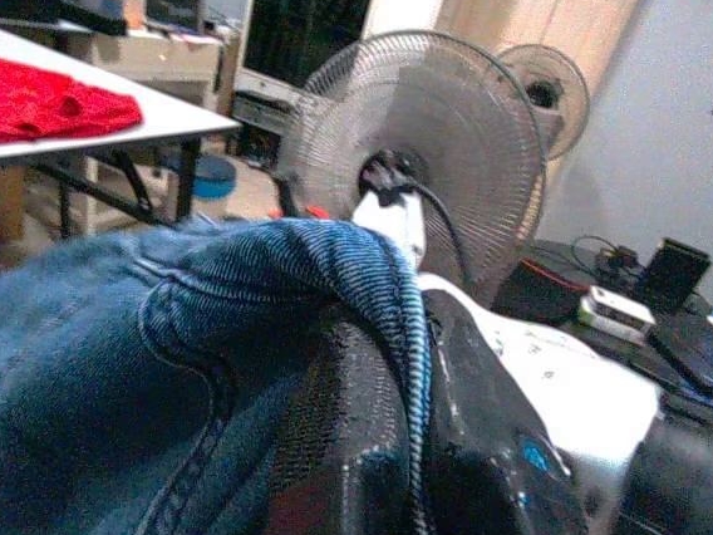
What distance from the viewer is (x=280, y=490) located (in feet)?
0.207

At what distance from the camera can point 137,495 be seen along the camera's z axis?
0.105 metres

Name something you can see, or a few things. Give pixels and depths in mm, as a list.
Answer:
- denim (362, 279): 77 mm

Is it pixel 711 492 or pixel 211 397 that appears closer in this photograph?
pixel 211 397

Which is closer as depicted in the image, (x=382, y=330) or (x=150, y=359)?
(x=382, y=330)

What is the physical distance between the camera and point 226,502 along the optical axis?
3.82 inches

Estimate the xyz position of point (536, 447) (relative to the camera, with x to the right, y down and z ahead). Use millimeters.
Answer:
(23, 23, 66)

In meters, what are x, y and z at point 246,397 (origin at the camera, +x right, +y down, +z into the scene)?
(-0.022, 0.026, 0.102)

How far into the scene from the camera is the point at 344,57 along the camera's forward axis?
24.37 inches

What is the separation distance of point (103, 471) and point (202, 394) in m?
0.030

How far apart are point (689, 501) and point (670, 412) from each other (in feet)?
0.097

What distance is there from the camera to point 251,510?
95mm

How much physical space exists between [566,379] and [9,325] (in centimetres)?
17.7

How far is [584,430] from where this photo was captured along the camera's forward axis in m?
0.162

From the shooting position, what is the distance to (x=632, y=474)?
15.9 cm

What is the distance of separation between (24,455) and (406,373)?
97 millimetres

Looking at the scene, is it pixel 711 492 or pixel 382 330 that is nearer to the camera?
pixel 382 330

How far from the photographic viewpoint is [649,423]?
0.167 m
